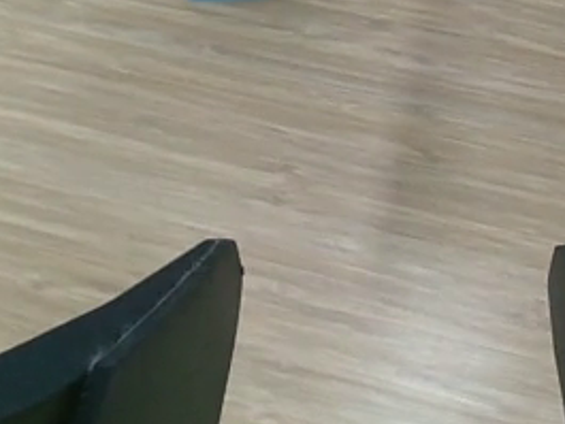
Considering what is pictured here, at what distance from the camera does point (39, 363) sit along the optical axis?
9.4 centimetres

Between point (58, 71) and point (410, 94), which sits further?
point (58, 71)

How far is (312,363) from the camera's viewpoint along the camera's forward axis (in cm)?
32.7

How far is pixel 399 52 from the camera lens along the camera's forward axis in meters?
0.308

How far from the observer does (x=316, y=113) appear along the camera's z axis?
0.319 meters

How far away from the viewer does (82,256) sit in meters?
0.350

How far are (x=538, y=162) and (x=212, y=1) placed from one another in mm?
140

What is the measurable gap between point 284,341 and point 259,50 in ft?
0.371

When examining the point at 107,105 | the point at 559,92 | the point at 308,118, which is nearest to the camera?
the point at 559,92

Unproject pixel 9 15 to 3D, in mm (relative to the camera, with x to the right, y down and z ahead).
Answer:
(-109, -80, 350)

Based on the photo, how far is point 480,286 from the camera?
306mm

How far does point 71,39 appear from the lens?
1.128 ft

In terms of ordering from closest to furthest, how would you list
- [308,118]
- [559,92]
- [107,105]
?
[559,92] < [308,118] < [107,105]

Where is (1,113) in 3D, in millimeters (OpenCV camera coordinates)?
(-112, -40, 355)

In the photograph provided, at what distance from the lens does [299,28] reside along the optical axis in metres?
0.318

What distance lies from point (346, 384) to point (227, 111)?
115 mm

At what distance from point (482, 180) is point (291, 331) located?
0.094 m

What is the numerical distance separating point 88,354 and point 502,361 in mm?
237

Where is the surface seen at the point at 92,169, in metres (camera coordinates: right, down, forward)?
(-0.074, -0.017, 0.346)

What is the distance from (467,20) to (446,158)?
52 mm

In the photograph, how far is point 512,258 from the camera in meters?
0.302

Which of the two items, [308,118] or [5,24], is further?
[5,24]

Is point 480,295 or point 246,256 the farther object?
point 246,256
